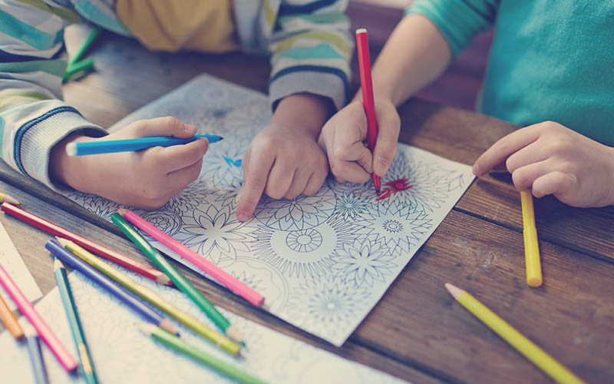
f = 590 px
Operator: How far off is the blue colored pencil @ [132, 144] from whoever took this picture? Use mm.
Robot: Approximately 484 millimetres
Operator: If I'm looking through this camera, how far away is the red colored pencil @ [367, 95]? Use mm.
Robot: Approximately 528 millimetres
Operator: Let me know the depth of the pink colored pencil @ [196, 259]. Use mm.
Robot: Approximately 462 millimetres
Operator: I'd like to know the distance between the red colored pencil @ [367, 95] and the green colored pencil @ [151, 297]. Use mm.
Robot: Approximately 254 millimetres
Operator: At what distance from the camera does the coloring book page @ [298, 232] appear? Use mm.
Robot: Approximately 497 millimetres
